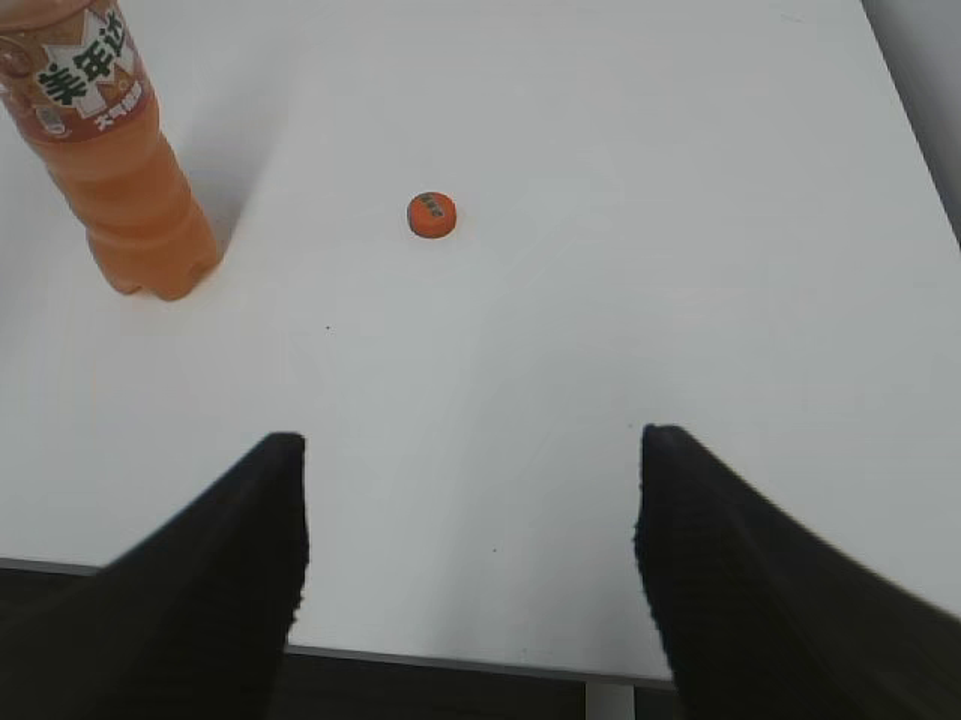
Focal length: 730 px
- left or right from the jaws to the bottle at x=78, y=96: left
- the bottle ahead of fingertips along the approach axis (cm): 22.9
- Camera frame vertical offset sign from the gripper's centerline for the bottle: up
